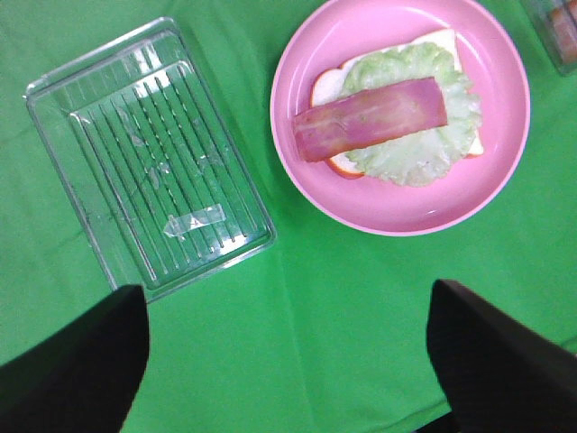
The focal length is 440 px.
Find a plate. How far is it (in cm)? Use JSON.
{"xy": [345, 29], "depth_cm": 38.5}
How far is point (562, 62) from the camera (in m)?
0.39
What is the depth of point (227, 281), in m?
0.39
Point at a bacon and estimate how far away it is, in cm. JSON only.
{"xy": [373, 116], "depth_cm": 36.1}
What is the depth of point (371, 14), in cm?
38.3
